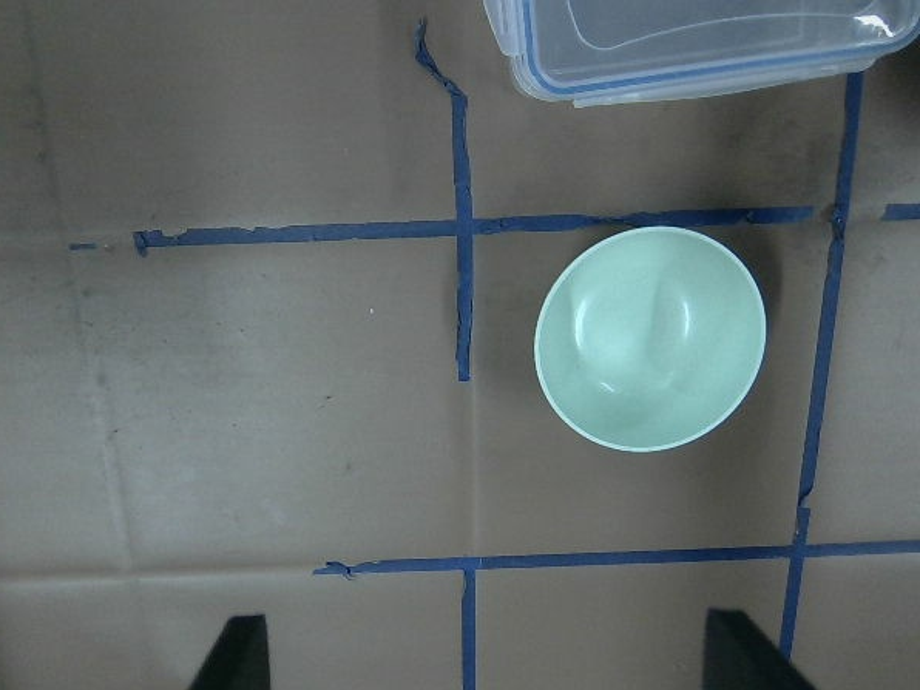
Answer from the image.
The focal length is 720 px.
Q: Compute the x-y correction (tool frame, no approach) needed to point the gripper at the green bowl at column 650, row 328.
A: 128 mm to the right; 51 mm up
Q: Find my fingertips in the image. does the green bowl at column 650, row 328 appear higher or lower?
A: higher
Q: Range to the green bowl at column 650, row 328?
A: 458 mm
